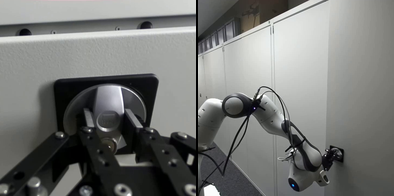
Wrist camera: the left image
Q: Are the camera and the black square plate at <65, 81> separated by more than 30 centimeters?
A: No.
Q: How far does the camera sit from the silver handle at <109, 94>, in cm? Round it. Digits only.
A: 16
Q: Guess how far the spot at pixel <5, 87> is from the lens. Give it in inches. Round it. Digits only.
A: 6
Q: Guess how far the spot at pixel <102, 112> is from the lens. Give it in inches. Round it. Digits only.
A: 6
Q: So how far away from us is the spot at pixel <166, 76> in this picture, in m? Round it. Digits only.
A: 0.19
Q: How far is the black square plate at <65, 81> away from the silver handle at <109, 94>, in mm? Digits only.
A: 39
